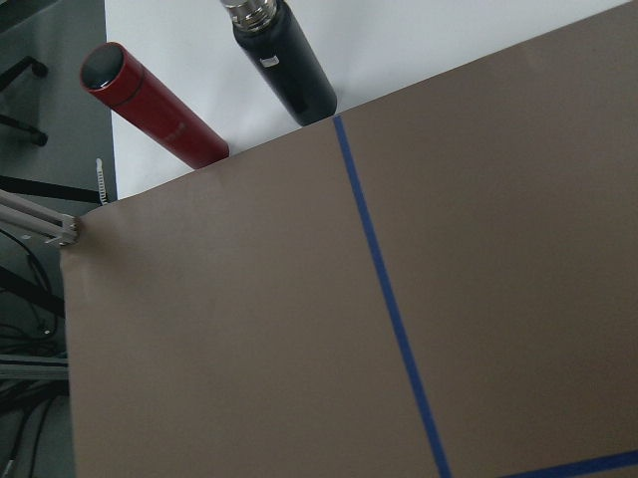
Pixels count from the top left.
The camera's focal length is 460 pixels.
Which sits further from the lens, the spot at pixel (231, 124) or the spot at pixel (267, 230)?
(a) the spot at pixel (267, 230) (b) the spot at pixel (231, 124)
(b)

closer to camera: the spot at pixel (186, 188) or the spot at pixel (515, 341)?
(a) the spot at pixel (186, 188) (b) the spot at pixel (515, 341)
(b)

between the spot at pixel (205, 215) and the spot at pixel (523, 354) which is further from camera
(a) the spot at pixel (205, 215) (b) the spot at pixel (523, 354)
(a)

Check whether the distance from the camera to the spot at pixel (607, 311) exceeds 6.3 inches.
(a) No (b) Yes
(b)

